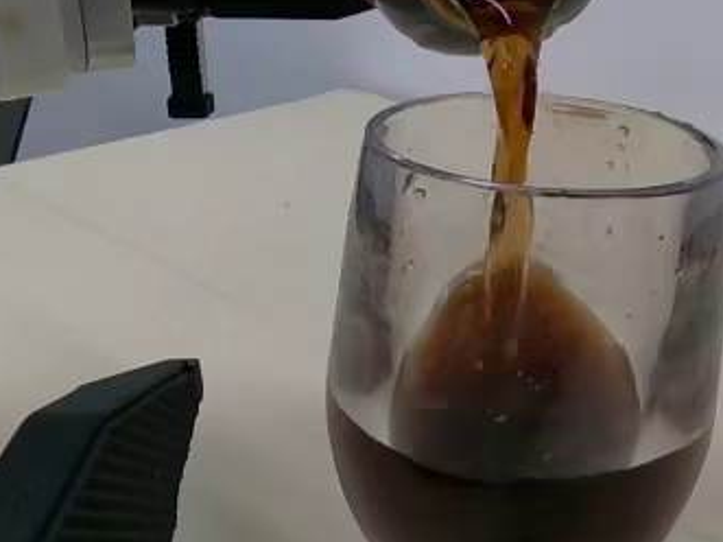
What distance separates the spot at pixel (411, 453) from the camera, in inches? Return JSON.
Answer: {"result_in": 5.4}
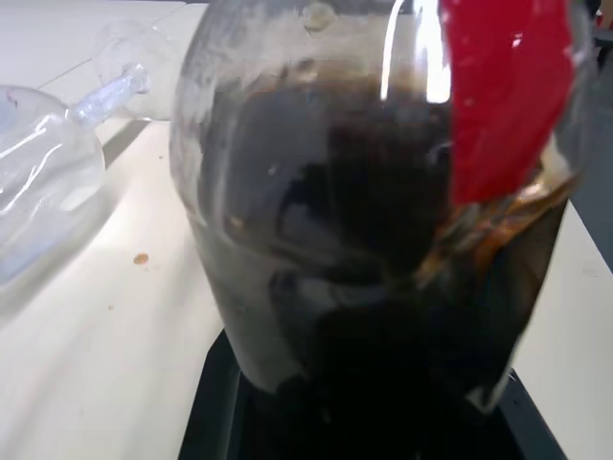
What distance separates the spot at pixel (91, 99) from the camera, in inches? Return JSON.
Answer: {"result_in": 7.9}
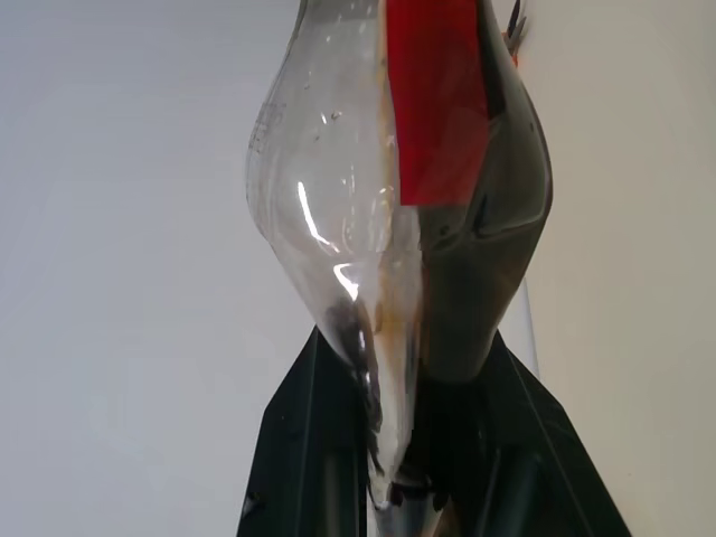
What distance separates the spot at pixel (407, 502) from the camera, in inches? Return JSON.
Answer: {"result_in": 2.7}
